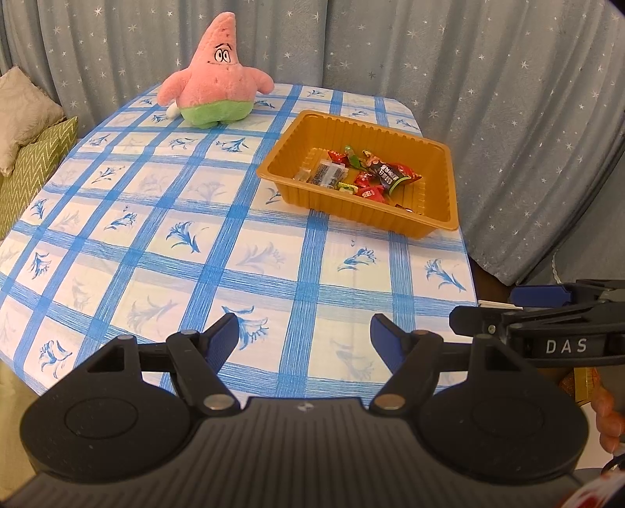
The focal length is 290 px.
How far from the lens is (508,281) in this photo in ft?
4.08

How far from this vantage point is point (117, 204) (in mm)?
407

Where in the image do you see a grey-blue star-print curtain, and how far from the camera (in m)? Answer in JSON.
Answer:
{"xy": [488, 78], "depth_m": 0.677}

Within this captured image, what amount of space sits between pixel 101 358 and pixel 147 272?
299 mm

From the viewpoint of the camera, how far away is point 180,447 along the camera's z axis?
0.144 ft

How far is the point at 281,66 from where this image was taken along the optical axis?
2.385ft

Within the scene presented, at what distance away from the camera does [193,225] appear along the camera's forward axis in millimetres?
391

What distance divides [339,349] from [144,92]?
0.91 meters

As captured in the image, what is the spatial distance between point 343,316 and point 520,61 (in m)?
0.95

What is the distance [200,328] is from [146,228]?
0.18 m

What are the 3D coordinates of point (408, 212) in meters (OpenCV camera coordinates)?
(0.129, -0.043, 0.344)

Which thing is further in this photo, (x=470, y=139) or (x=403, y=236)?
(x=470, y=139)

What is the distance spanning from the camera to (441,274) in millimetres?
362

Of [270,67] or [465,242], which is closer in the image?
[270,67]

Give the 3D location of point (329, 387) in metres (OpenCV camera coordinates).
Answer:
(0.025, 0.139, 0.266)

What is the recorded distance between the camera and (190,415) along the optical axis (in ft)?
0.17

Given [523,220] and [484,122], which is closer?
[484,122]

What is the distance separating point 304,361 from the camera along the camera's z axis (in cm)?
28.3
